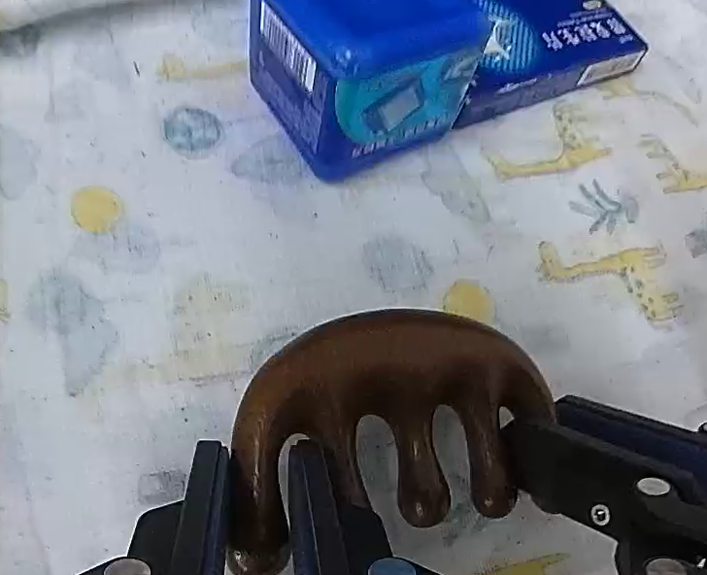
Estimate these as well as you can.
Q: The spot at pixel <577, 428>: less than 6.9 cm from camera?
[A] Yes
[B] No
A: B
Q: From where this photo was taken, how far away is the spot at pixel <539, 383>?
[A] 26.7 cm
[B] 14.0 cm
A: B
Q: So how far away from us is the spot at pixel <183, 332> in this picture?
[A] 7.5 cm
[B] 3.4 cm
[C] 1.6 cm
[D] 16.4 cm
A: D
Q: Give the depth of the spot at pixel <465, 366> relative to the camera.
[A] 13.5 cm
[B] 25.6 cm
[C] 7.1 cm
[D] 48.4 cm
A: A
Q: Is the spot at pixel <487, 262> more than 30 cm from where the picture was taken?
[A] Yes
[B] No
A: B
